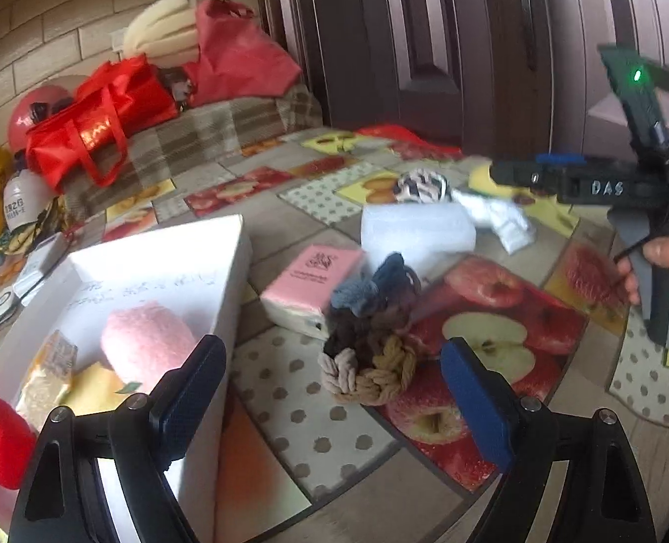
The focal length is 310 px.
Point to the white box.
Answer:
[218,285]

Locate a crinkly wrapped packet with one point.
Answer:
[47, 379]

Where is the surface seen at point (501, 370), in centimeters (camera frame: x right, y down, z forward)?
(10.1, 6.0, 15.8)

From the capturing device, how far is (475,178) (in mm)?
325

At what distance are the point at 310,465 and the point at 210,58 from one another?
0.820m

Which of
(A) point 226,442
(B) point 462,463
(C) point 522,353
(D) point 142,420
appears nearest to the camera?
(D) point 142,420

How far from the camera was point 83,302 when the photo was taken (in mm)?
256

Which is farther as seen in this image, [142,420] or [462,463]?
[462,463]

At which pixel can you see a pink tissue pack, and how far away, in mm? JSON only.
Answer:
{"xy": [309, 285], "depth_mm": 202}

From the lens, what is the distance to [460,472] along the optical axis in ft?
0.384

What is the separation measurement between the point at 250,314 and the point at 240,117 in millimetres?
642

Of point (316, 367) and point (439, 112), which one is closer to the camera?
point (316, 367)

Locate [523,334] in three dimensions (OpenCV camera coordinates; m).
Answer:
(0.126, 0.043, 0.173)

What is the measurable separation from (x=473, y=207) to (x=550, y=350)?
0.142m

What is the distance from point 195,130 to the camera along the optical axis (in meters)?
0.644

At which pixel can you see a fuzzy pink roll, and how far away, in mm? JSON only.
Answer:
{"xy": [146, 343], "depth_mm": 147}

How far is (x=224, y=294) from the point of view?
0.605 ft

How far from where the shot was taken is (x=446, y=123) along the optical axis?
71.0cm

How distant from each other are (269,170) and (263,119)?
11.95 inches

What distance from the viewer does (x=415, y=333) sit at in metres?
0.190

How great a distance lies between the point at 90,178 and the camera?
1.756 ft
